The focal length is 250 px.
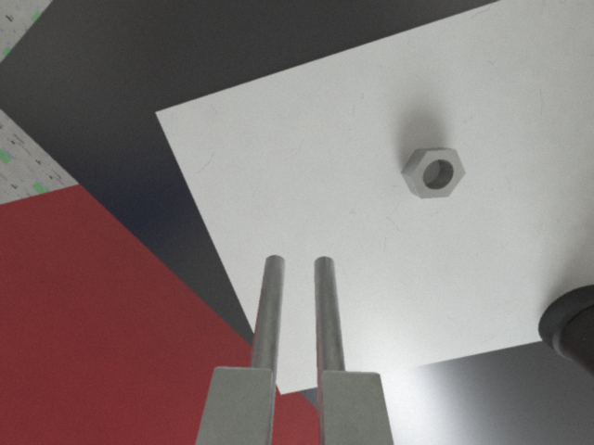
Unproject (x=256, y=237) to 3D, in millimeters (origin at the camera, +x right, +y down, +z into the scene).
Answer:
(-39, 15, 241)

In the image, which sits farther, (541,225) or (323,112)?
(541,225)

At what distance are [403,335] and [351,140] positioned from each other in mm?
227

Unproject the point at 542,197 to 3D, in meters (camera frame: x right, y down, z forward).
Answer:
(0.226, -0.024, 0.229)

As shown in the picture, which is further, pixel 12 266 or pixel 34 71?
pixel 12 266

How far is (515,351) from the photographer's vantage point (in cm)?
29.9

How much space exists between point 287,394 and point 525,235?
28.20 inches

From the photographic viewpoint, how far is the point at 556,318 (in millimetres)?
264

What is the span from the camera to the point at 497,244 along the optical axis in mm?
246

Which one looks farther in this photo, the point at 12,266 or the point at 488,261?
the point at 12,266

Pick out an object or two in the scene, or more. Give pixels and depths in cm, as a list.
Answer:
- nut (445, 174): 21.1 cm

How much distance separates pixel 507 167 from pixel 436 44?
4.80 inches

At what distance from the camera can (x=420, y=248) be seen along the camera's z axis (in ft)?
0.810

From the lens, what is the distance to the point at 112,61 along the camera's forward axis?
0.619 ft

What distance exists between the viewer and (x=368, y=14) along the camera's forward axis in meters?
0.180

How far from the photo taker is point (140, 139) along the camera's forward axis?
0.209 m

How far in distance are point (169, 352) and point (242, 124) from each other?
479 mm

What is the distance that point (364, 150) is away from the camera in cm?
21.3
